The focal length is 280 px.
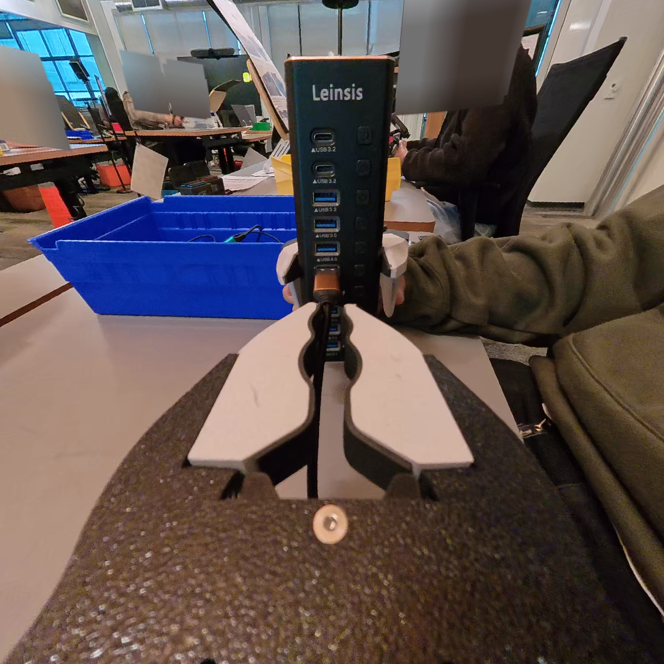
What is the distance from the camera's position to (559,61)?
286.1 cm

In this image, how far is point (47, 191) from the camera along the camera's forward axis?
8.186ft

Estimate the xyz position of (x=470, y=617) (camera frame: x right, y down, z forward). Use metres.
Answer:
(0.019, 0.040, 0.040)

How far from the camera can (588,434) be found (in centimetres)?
21.3

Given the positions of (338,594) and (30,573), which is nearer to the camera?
(338,594)

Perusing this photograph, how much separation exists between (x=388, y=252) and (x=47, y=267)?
622mm

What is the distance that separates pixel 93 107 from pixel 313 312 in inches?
231.86

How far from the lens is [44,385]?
0.274 meters

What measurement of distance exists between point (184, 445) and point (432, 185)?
106.2 cm

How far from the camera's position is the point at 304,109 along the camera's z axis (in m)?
0.133

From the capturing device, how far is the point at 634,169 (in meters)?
2.683

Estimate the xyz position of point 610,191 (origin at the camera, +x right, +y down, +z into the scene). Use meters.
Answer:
(2.924, -1.476, 2.935)

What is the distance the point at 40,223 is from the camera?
3.055 m

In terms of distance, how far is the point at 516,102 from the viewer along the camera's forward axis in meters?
0.712

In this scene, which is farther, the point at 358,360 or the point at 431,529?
the point at 358,360

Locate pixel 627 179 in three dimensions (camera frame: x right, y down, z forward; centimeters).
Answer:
(290.6, -149.8, 275.8)

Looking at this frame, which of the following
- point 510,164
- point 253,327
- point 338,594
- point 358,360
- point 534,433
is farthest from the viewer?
point 510,164

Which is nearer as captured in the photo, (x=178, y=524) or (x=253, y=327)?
(x=178, y=524)

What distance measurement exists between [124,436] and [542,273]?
0.427 m

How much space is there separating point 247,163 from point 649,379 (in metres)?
4.470

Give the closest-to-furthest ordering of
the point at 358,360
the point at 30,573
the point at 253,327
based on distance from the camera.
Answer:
the point at 358,360, the point at 30,573, the point at 253,327

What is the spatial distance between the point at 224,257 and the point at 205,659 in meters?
0.301

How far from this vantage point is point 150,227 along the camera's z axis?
46.7 cm
